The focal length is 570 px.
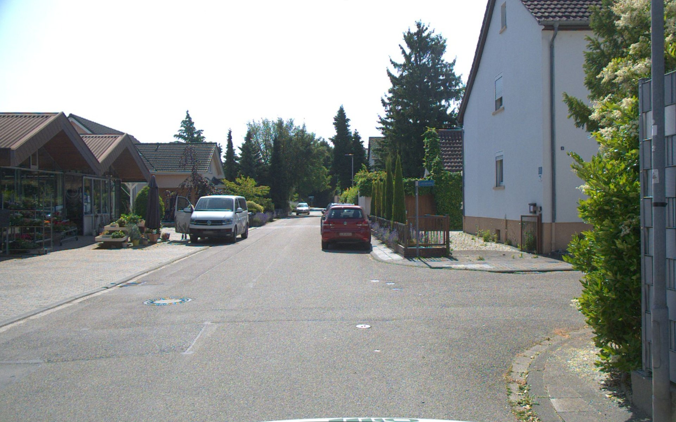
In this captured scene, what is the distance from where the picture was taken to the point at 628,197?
4.63 m

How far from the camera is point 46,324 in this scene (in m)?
8.01

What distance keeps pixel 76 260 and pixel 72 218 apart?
980cm

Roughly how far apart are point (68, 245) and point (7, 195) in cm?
302

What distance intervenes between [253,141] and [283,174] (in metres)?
6.65

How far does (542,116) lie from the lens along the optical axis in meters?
16.8

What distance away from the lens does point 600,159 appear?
4.78 m

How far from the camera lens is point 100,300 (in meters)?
10.0

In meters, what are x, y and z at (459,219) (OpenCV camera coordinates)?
(6.39, 0.63, 31.21)

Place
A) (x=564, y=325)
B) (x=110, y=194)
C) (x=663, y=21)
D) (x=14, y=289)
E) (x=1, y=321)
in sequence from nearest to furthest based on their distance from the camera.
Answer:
(x=663, y=21) < (x=564, y=325) < (x=1, y=321) < (x=14, y=289) < (x=110, y=194)

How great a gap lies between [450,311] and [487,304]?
102cm

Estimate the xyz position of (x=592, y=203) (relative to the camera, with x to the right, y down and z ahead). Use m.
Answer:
(2.09, -0.04, 4.77)

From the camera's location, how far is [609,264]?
459 centimetres

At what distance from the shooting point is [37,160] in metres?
21.7

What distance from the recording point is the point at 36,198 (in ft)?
67.1

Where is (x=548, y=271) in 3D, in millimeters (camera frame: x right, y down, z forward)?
(4809, 1437, 13359)

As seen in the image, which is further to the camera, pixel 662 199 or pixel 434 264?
pixel 434 264

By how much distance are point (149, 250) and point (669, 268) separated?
63.7ft

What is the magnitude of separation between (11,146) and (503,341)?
17275mm

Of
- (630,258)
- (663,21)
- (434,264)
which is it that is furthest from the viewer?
(434,264)

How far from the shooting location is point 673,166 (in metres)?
3.91

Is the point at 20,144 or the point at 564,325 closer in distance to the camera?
the point at 564,325

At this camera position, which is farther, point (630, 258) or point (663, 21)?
point (630, 258)
